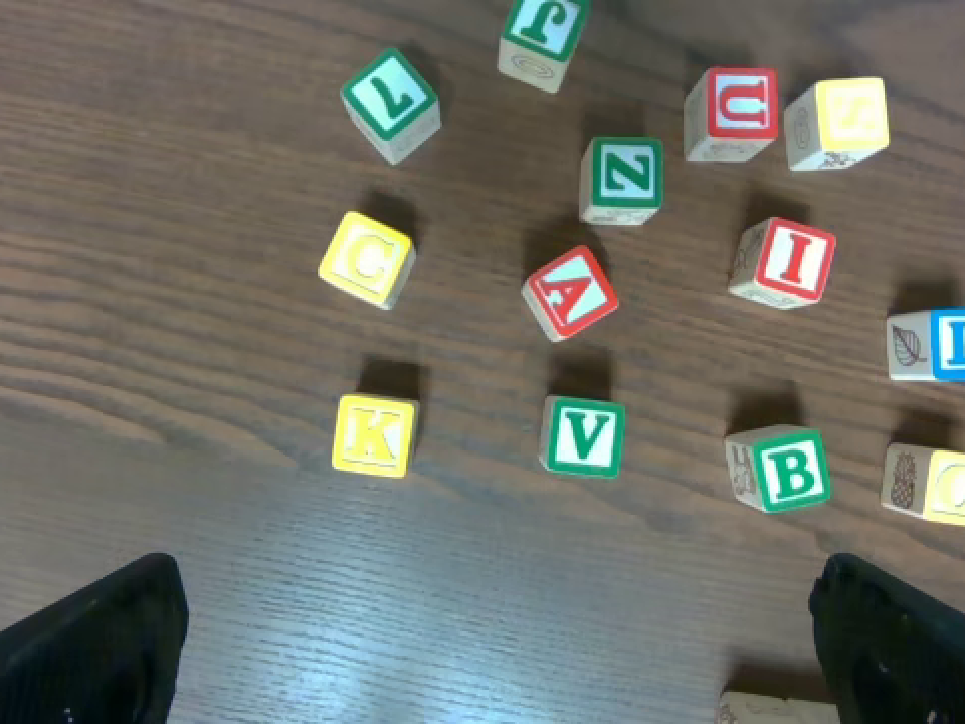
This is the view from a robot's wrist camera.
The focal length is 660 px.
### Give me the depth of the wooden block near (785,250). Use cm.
Maybe 27.2cm.

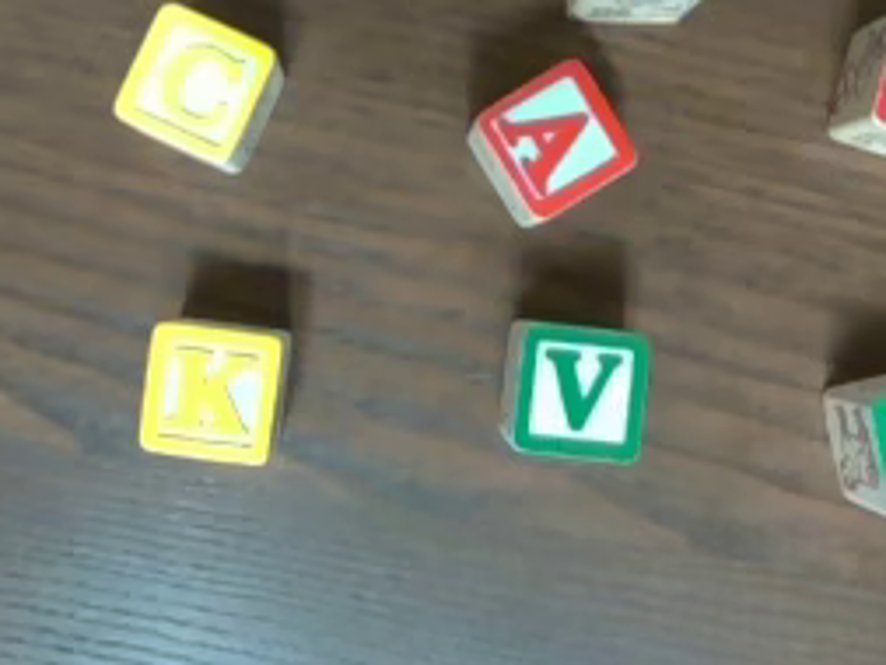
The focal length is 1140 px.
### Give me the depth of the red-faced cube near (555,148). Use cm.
Maybe 26.7cm.

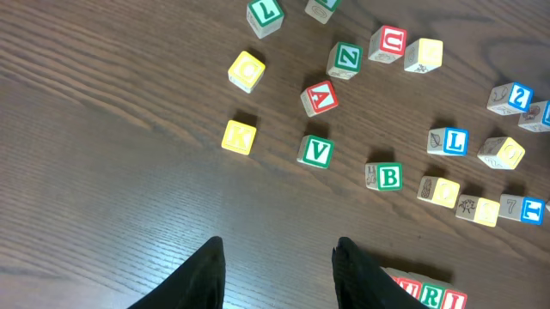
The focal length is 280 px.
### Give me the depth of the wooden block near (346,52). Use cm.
Maybe 30.9cm.

